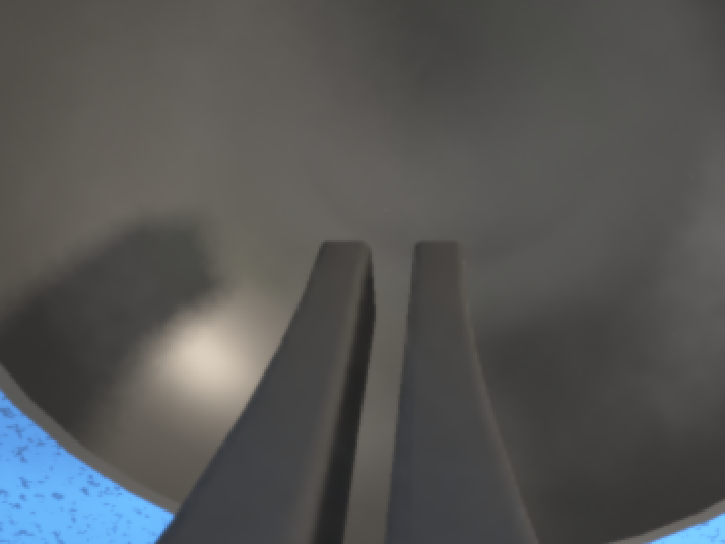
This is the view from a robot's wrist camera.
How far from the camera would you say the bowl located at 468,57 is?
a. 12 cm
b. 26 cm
a
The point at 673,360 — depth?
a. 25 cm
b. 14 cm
b
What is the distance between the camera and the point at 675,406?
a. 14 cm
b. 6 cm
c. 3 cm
a
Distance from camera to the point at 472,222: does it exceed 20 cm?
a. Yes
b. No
b
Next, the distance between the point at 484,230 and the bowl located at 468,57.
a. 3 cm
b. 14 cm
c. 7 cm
a
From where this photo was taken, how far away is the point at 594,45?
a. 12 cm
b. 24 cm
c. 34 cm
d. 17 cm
a
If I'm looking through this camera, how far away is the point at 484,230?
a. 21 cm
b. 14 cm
b
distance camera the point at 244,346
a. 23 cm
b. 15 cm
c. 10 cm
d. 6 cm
b
